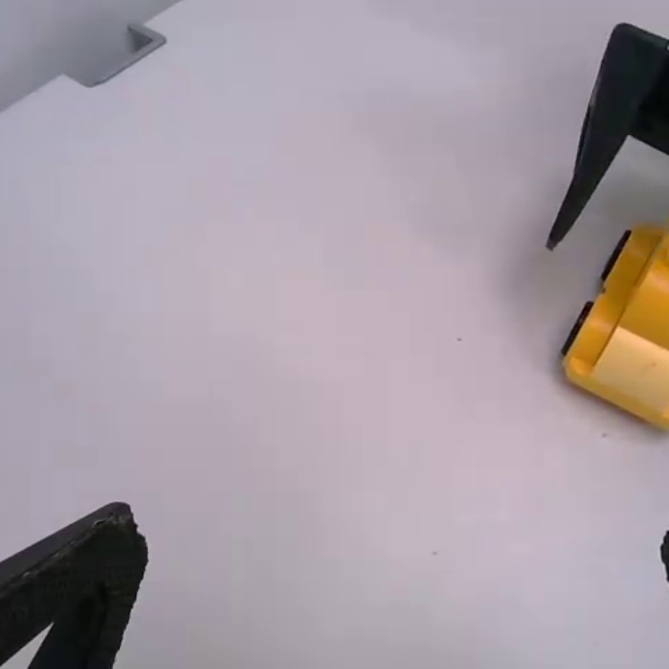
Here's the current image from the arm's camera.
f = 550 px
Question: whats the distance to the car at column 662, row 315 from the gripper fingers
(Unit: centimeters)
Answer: 15.5

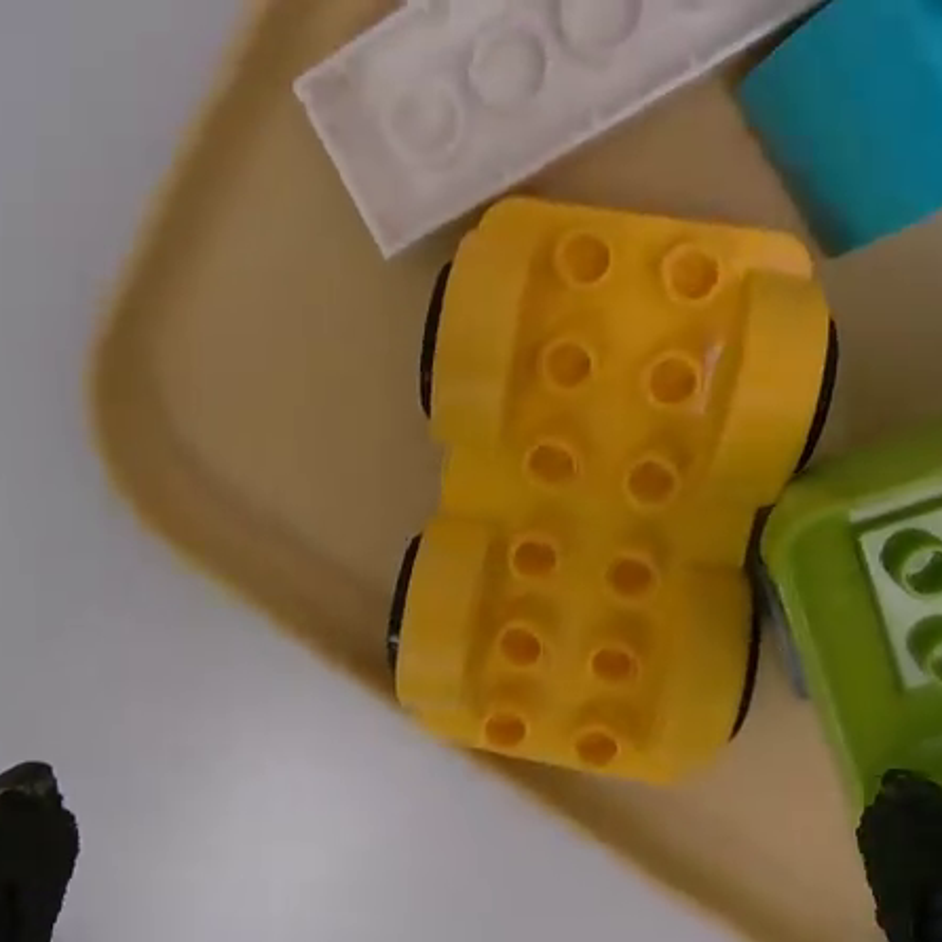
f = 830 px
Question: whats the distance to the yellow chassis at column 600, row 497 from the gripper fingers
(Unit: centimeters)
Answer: 5.9

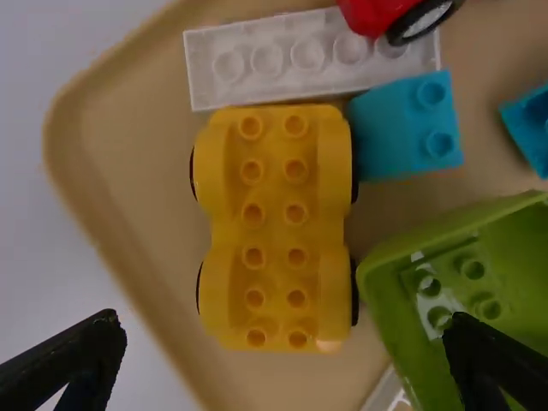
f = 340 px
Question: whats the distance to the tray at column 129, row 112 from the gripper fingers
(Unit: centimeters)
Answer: 12.0

